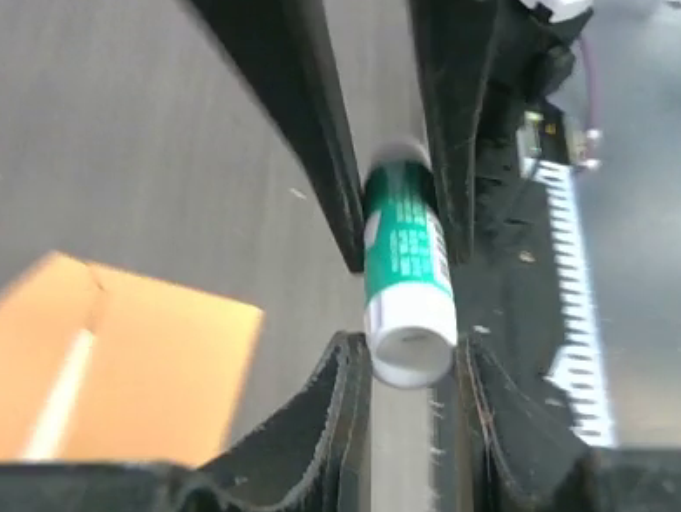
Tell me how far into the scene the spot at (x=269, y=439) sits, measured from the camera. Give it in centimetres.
9.0
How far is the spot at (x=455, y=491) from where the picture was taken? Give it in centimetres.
40.8
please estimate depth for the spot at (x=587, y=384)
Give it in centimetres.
46.1
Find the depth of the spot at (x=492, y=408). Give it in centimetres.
9.8
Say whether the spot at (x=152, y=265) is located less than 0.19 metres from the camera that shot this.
no
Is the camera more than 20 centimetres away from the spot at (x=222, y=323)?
yes
